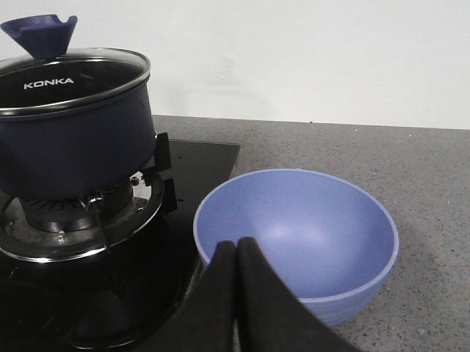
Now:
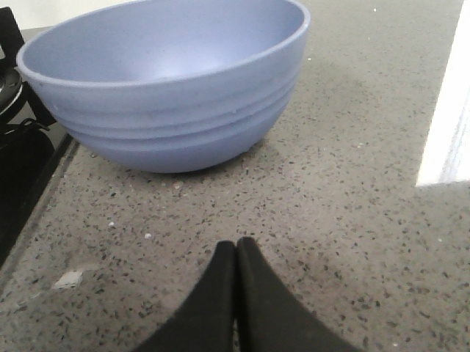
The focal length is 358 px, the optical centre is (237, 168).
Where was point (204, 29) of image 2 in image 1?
[311, 195]
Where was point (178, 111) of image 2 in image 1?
hidden
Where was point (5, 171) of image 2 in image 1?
[155, 281]
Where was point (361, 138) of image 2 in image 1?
[425, 324]
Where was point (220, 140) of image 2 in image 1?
hidden
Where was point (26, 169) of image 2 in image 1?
[169, 282]
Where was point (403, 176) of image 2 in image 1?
out of view
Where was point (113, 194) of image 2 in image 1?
hidden
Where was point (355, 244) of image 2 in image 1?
out of view
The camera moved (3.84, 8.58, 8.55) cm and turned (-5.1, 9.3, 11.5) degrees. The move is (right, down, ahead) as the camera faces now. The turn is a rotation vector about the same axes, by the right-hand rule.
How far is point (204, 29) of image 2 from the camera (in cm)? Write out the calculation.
In image 1: (311, 195)
Lens distortion: small
With the camera's turn undone = (311, 195) rotated by (5.1, -9.3, -11.5) degrees = (253, 154)
Disparity in y = 154 − 29 = 125 px
Pixels from centre = 154 − 168 = -14 px
Depth = (focal length × move down − pixels from centre × move ahead) ÷ disparity = (358 × 8.58 − (-14) × 8.55) ÷ 125 = (3071.64 − (-119.7)) ÷ 125 = 3191.34 ÷ 125 = 25.5 cm
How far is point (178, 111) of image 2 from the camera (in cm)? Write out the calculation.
In image 1: hidden, so can't triangulate
Estimated depth ≈ 14.4 cm
